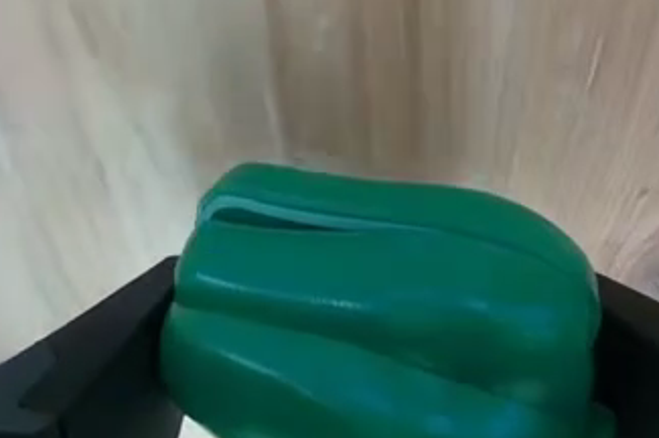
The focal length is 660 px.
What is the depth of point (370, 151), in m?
0.111
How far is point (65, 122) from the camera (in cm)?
10.8
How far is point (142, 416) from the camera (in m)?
0.080
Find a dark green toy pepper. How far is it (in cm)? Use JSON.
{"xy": [386, 331], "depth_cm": 7.5}
